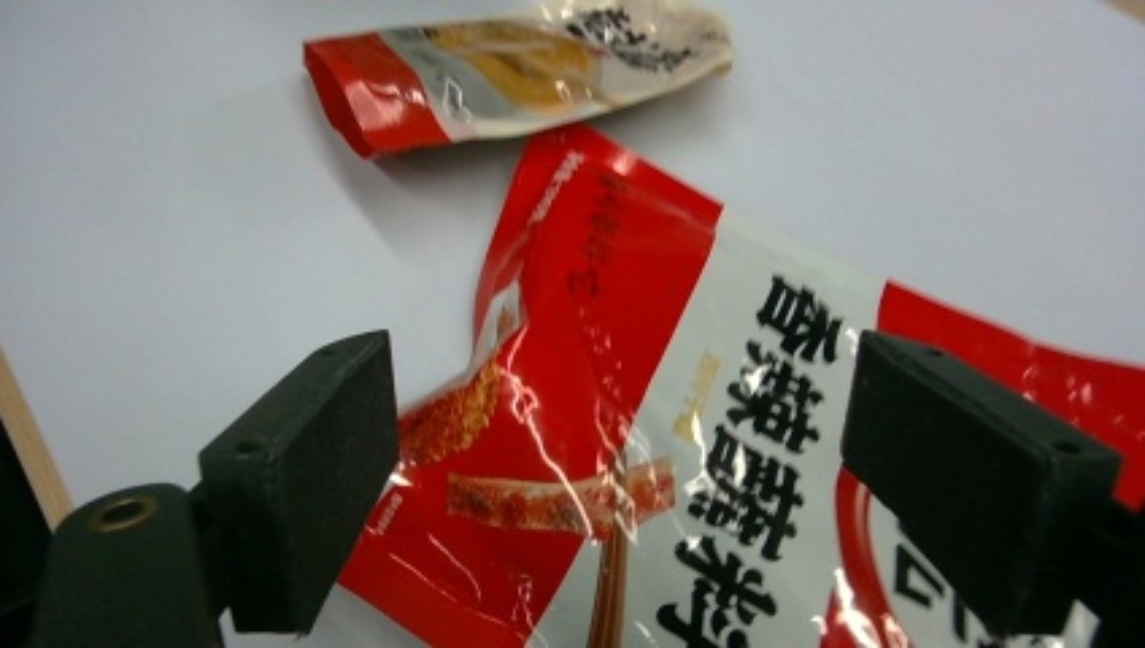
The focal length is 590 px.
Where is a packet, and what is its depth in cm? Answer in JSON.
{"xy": [503, 76], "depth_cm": 18.2}
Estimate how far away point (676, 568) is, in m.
0.126
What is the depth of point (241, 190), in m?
0.181
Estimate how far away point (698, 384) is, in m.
0.150
